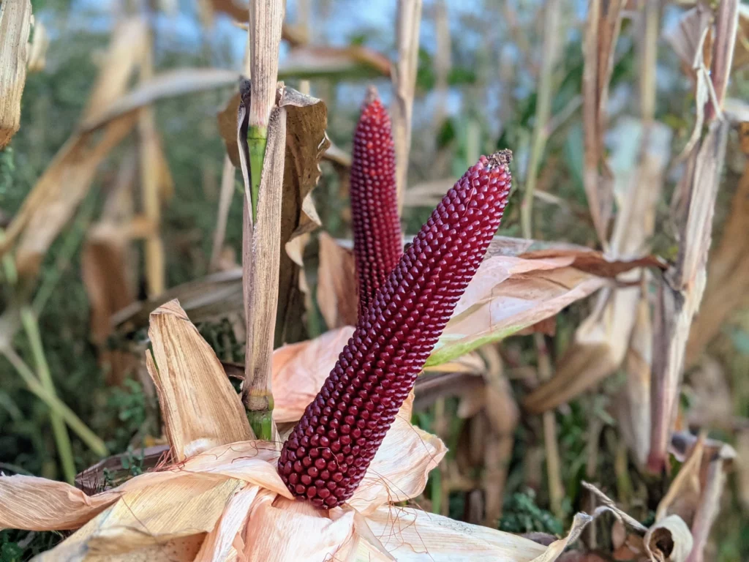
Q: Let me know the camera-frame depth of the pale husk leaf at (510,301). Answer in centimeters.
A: 50.4
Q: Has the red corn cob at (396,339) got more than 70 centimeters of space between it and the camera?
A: No.
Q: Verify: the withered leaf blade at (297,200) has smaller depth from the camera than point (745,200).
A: Yes.
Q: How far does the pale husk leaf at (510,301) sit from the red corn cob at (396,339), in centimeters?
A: 12.7
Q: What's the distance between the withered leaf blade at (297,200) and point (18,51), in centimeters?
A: 16.2
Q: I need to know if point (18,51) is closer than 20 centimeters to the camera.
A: No.
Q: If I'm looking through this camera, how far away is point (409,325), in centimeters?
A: 39.7
